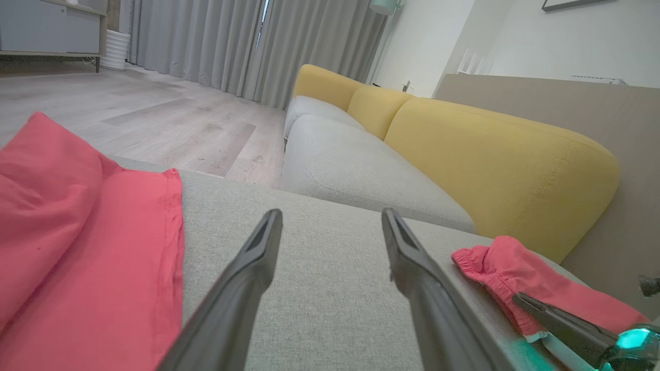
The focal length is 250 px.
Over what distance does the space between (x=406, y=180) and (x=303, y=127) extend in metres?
0.626

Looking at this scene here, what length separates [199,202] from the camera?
313 millimetres

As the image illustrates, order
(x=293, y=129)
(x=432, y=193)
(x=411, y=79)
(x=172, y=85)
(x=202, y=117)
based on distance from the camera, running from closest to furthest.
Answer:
1. (x=432, y=193)
2. (x=293, y=129)
3. (x=202, y=117)
4. (x=411, y=79)
5. (x=172, y=85)

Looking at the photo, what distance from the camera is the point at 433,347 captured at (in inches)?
2.38

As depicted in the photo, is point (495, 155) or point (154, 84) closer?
point (495, 155)

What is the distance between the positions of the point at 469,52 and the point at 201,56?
3.005 metres

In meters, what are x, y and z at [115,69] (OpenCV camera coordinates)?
(-2.158, -1.293, 2.416)

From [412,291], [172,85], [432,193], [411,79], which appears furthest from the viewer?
[172,85]

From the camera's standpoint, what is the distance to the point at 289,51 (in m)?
3.204

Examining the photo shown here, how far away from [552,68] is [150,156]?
6.865ft

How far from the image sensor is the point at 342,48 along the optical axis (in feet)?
10.755

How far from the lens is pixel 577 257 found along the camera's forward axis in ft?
2.576

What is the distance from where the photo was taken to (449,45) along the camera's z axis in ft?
5.709

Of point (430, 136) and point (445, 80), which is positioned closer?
point (430, 136)

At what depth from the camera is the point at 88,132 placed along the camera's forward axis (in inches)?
45.39

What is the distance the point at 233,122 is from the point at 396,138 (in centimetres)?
137.2

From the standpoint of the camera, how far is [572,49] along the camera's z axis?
1.207 meters

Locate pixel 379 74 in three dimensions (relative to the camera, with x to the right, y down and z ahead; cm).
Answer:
(58.3, -148.3, 301.5)

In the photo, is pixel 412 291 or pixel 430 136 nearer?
pixel 412 291

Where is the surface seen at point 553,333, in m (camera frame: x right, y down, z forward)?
(0.210, 0.128, 0.228)

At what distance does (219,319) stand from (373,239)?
12.37 inches

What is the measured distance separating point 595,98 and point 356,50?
3005mm

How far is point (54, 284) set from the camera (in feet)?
0.534
